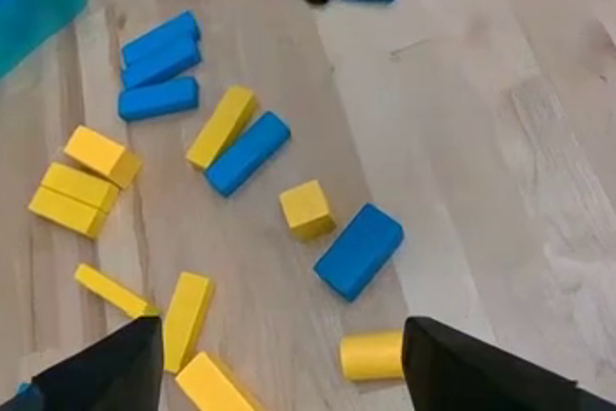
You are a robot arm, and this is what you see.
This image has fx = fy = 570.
Question: how much do we shift the wrist sideways to center the fingers on the scattered blocks at (244,148)
Answer: left by 0.5 centimeters

Question: Forward distance along the approach axis, fingertips to the scattered blocks at (244,148)?
Answer: 35.4 centimeters

